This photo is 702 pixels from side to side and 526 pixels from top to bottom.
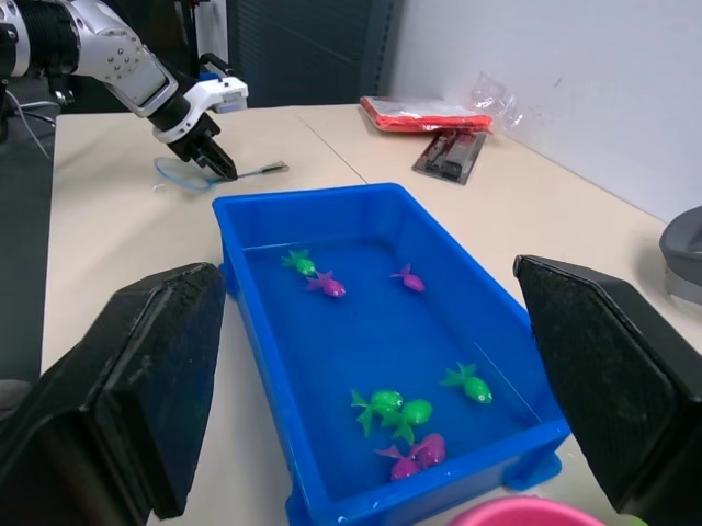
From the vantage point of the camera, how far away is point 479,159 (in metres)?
0.74

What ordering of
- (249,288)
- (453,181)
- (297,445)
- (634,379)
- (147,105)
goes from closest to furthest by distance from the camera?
(634,379)
(297,445)
(249,288)
(147,105)
(453,181)

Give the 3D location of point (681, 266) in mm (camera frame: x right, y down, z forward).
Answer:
(364, 8, 466)

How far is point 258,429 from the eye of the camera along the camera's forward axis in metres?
0.28

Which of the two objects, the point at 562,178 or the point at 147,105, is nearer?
the point at 147,105

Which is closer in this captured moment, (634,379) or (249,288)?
(634,379)

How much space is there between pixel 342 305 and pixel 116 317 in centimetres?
32.2

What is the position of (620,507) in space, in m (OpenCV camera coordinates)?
(0.043, 0.039, 0.067)

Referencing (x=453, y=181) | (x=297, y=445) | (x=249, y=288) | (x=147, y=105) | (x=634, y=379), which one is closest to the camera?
(x=634, y=379)

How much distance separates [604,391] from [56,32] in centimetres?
47.2

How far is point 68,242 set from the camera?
42.8cm

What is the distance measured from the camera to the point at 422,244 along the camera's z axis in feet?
1.33

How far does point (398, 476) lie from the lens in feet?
0.84

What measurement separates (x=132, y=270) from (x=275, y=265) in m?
0.14

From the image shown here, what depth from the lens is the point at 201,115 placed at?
48.7cm

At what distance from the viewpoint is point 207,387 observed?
84mm

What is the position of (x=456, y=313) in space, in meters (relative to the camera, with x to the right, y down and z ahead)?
(0.091, 0.047, 0.369)

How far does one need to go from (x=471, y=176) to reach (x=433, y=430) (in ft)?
1.57

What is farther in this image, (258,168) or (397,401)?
(258,168)

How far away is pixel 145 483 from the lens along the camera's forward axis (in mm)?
62

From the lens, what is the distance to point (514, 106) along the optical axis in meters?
0.82

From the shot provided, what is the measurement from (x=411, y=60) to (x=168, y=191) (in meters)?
0.73

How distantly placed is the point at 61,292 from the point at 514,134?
78.1 centimetres
